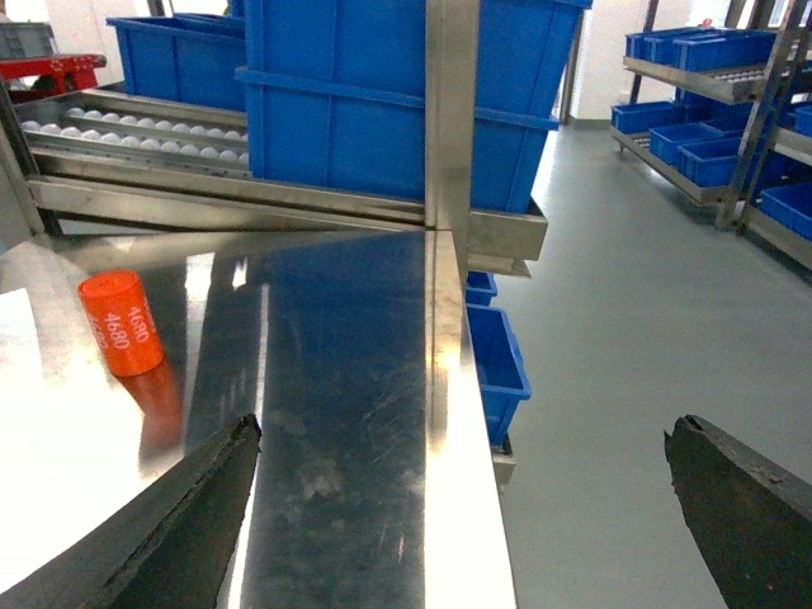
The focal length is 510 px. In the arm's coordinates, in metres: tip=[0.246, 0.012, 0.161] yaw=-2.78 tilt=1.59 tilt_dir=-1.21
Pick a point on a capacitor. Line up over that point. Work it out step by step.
Capacitor: pixel (121, 322)
Going straight down, the gripper lands: below the image
Gap right in the image ≈ -0.259 m
Gap up in the image ≈ 0.286 m
Image right, in the arm's axes = (cos(yaw), sin(yaw)) = (cos(-2.78), sin(-2.78)) = (-0.935, -0.354)
Image up, in the arm's axes = (-sin(yaw), cos(yaw)) = (0.354, -0.935)
Move = gap right * image right + gap up * image up = -0.259 * (-0.935, -0.354) + 0.286 * (0.354, -0.935) = (0.343, -0.176) m
New position = tip + move = (0.246, 0.012) + (0.343, -0.176) = (0.589, -0.164) m
Length of the move = sqrt(0.343^2 + (-0.176)^2) = 0.386 m
Lined up before moving (within 0.02 m)? 0.386 >= 0.02, so no
